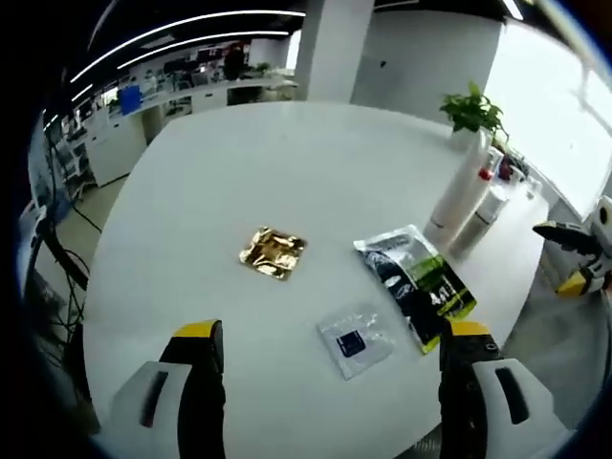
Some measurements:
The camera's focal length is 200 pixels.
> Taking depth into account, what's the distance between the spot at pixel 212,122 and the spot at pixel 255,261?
25.0 inches
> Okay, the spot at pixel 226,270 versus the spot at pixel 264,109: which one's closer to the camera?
the spot at pixel 226,270
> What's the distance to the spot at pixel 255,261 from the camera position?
8.6 inches
